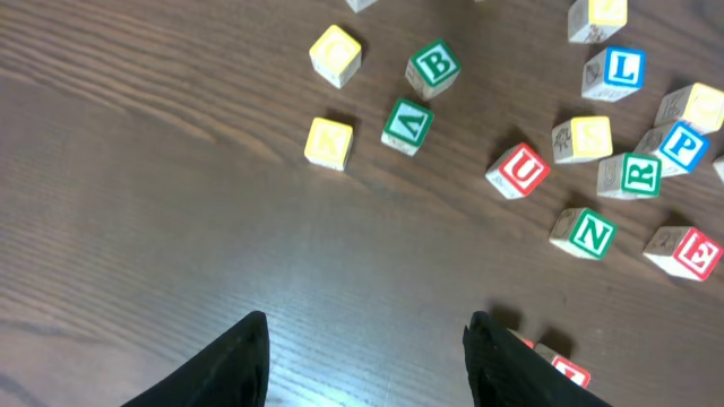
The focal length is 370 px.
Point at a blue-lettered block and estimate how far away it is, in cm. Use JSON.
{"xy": [614, 72], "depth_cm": 27.9}
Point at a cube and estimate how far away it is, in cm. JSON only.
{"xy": [682, 250], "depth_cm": 27.1}
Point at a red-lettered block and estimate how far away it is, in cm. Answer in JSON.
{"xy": [516, 174], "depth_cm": 27.4}
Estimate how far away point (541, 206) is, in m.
0.303
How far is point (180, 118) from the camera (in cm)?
30.5
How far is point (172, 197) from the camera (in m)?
0.301
